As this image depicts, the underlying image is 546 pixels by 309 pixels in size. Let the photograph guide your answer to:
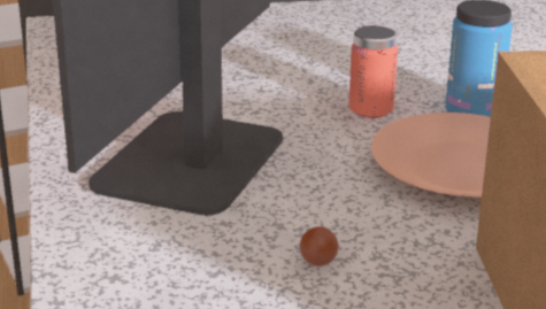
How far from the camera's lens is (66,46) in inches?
35.16

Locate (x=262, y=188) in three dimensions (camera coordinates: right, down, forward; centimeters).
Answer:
(-1.2, 3.9, 115.8)

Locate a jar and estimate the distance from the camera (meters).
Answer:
[373,71], 1.292 meters

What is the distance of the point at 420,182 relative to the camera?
1.154 metres

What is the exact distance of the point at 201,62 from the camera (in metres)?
1.116

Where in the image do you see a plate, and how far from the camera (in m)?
(436,152), 1.235 m

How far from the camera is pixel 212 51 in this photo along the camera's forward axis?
1138mm

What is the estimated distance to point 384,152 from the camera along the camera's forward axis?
1.206 m

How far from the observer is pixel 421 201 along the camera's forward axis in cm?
113.5

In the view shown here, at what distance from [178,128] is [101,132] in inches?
11.67

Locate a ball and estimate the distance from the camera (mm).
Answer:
(318, 246), 994 mm

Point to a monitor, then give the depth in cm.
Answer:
[158, 20], 105.6 cm

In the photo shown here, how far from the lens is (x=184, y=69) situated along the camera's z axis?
1128mm

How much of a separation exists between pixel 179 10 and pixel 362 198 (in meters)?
0.291

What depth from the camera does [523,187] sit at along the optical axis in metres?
0.883

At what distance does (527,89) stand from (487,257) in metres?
0.209

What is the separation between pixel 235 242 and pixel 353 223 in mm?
132

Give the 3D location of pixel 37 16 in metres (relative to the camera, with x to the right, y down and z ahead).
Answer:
(-0.383, -0.225, 1.661)
